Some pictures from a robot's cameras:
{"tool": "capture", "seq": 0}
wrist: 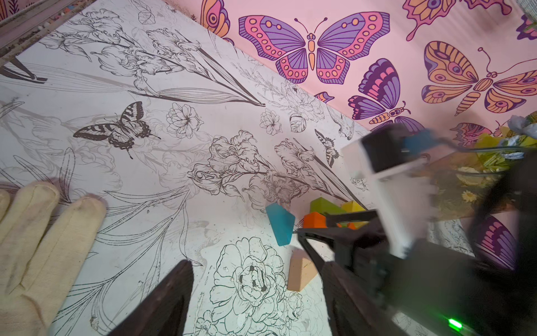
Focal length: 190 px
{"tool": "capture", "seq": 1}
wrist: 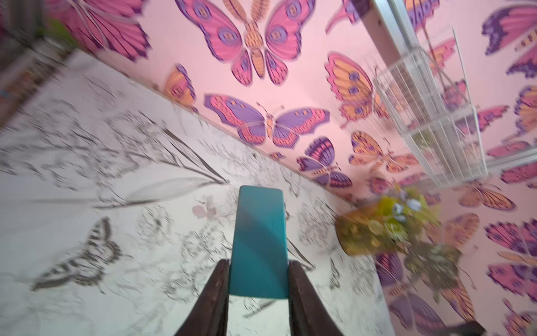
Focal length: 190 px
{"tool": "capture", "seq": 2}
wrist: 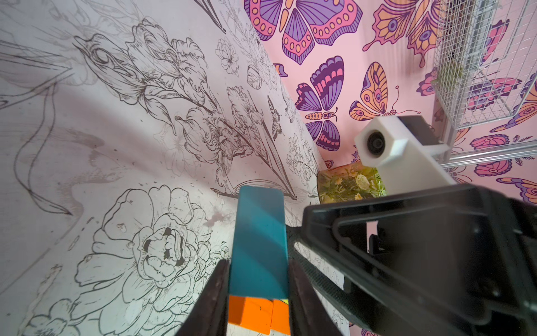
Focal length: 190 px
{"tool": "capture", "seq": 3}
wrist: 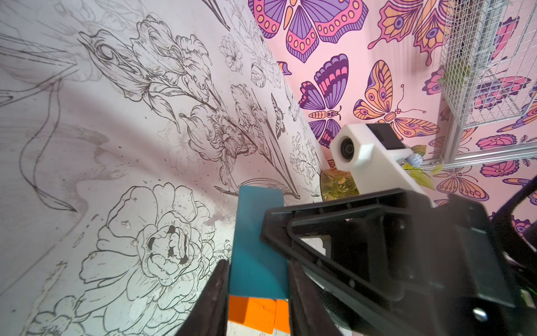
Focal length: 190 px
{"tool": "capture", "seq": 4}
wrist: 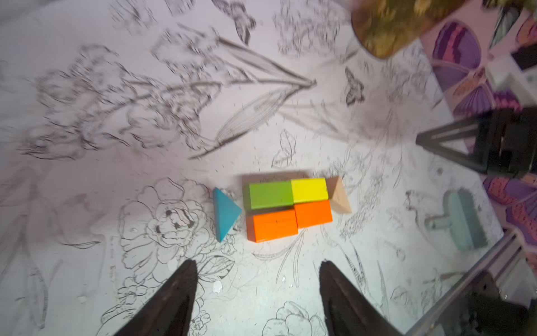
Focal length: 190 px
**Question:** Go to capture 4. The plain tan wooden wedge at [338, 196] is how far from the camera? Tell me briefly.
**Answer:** That's 0.281 meters.

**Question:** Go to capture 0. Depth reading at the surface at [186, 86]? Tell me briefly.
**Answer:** Approximately 0.335 meters.

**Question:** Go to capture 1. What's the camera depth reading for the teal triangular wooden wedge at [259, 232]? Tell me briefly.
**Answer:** The camera is 0.104 meters from the teal triangular wooden wedge at [259, 232].

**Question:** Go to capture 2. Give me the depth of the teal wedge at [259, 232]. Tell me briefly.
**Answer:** Somewhere near 0.104 meters.

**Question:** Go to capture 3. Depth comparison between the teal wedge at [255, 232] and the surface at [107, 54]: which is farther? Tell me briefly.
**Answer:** Looks like the surface at [107, 54].

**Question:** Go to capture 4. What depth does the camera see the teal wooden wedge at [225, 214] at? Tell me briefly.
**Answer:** 0.217 meters or so.

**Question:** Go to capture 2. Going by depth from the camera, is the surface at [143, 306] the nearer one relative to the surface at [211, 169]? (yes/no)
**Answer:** Yes

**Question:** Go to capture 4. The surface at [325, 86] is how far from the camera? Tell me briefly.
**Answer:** Its depth is about 0.370 meters.

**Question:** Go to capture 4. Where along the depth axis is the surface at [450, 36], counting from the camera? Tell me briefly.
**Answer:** That's 0.543 meters.

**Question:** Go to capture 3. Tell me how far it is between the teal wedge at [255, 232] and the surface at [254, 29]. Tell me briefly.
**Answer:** Estimated: 0.422 meters.

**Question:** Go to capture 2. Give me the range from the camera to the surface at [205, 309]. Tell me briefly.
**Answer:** The surface at [205, 309] sits about 0.064 meters away.

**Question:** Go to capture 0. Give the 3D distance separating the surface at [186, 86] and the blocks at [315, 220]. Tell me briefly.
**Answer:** They're about 0.309 meters apart.

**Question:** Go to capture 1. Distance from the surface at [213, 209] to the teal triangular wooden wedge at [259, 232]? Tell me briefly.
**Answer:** Roughly 0.309 meters in a straight line.

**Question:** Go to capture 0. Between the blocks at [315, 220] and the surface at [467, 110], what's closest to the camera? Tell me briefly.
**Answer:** the blocks at [315, 220]

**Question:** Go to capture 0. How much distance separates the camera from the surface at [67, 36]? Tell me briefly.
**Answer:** About 0.270 meters from the camera.

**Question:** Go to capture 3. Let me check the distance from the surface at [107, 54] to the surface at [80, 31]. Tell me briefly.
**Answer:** Roughly 0.018 meters.

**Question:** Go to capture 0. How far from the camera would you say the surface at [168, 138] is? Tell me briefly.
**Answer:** 0.278 meters, roughly.

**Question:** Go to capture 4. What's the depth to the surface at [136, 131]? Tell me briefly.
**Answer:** Looks like 0.228 meters.

